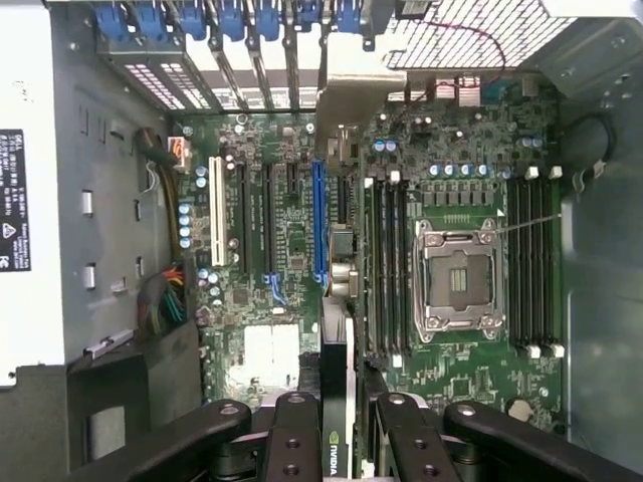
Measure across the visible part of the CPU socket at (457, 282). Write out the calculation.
Physical size ≈ 8.2 cm
Endpoints: (456, 231), (459, 329)
Size in pixels = √((459 − 456)² + (329 − 231)²) = 98 px
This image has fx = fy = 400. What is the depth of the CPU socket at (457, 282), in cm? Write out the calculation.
Distance from the camera = focal length × physical size ÷ size in pixels = 400 × 8.2 ÷ 98 = 33.5 cm
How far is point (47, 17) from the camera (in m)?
0.179
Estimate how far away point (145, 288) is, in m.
0.263
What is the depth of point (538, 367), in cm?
33.8
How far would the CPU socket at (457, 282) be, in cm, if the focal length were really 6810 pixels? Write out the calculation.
Distance from the camera = focal length × physical size ÷ size in pixels = 6810 × 8.2 ÷ 98 = 569.8 cm
